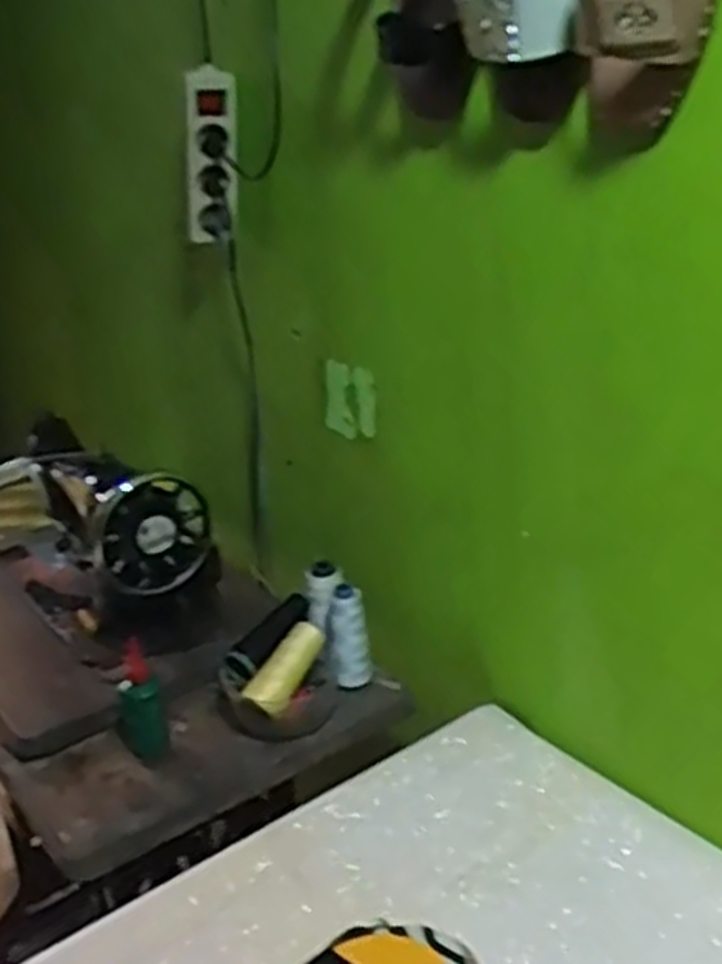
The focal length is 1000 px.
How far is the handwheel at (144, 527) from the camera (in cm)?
110.5
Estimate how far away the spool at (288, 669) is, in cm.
103.7
